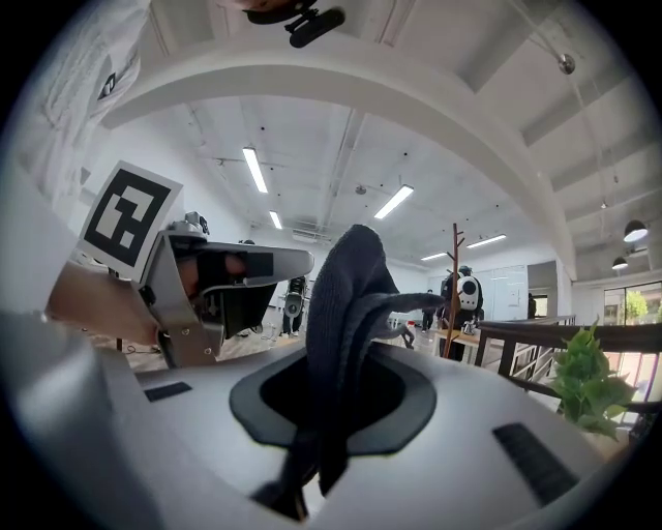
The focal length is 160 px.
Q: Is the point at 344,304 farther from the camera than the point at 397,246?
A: no
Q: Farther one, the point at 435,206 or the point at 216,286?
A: point at 435,206
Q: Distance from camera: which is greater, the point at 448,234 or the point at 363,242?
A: point at 448,234
